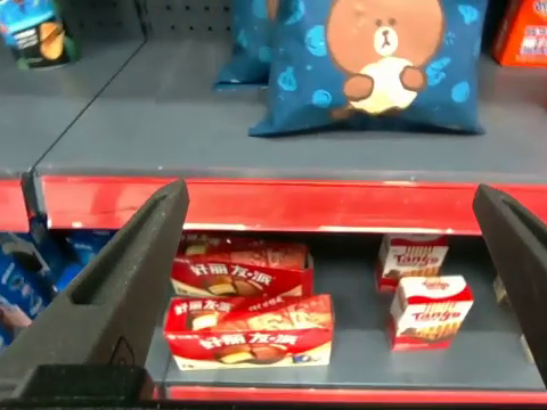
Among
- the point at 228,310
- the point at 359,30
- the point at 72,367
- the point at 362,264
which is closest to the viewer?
the point at 72,367

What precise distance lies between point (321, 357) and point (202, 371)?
0.19 metres

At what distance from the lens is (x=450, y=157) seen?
295mm

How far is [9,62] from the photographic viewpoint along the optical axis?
1.536ft

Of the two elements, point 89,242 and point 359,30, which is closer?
point 359,30

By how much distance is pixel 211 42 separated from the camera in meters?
0.51

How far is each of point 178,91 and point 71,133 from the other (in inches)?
4.44

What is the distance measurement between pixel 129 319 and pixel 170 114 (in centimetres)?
31.8

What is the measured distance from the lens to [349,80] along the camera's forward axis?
0.923 feet

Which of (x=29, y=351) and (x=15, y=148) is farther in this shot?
(x=15, y=148)

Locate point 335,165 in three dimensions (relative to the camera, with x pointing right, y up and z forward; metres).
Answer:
(0.050, 0.031, 0.293)

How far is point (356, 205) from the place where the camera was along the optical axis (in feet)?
0.95

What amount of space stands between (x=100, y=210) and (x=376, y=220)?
0.22m

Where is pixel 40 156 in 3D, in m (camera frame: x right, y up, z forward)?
(-0.191, 0.040, 0.327)

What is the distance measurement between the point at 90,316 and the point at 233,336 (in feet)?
1.62

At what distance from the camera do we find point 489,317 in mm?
623

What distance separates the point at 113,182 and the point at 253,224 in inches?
4.52

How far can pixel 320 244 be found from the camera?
2.478 feet

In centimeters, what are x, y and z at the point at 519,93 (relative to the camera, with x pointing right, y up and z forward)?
(26.4, 12.0, 37.6)

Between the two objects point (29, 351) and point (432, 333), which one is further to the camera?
point (432, 333)

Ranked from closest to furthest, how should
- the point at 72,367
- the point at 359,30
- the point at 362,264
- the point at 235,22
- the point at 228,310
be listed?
the point at 72,367 → the point at 359,30 → the point at 235,22 → the point at 228,310 → the point at 362,264

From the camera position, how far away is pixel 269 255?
1.998ft

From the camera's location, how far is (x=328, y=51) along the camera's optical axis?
0.28 metres
